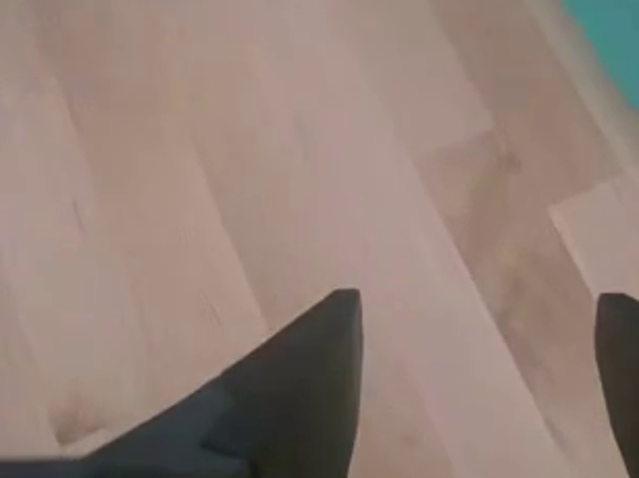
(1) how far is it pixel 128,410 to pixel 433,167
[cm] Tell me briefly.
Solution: The vector from pixel 128,410 to pixel 433,167 has a length of 17.3 centimeters.
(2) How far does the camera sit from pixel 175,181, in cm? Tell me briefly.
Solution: Along the camera's viewing axis, pixel 175,181 is 32.9 centimeters out.
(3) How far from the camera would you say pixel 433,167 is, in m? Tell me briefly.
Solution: The camera is separated from pixel 433,167 by 0.324 meters.
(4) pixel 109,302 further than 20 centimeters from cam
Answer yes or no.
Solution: Yes
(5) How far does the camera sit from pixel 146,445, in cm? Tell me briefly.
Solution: Pixel 146,445 has a depth from the camera of 6.1 centimeters.
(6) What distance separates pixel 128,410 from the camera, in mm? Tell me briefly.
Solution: The distance between the lens and pixel 128,410 is 302 millimeters.
